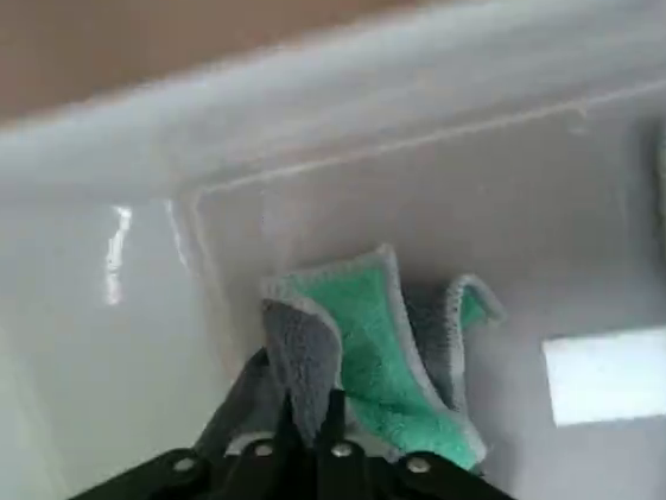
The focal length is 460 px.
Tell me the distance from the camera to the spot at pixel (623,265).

16.8 cm

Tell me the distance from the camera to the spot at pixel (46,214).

20.4 cm

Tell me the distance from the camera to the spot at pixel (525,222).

17.0 cm

